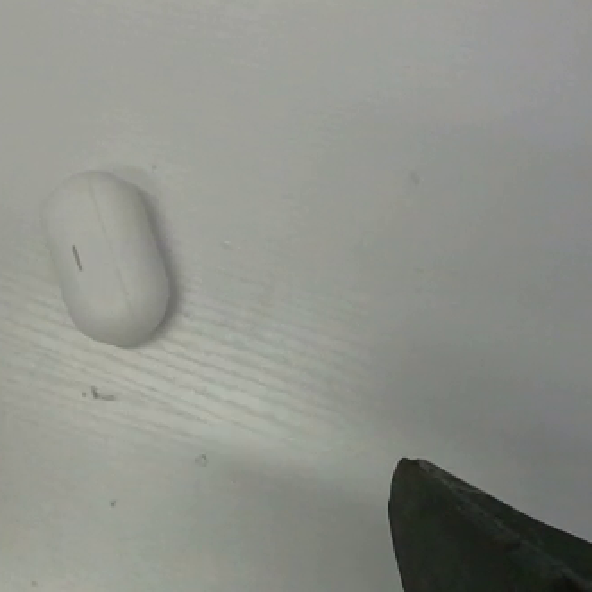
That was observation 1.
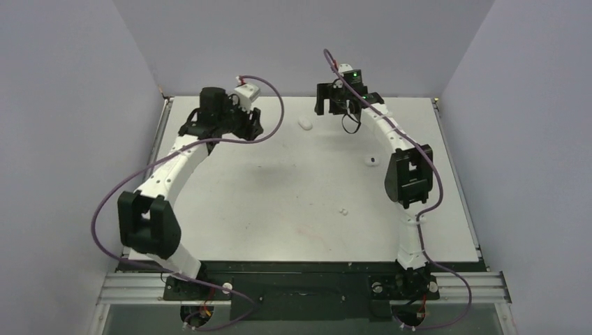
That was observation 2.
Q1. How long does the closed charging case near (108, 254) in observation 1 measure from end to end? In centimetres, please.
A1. 6.8 cm.

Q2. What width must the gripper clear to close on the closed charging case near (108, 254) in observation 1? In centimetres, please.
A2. 4.1 cm.

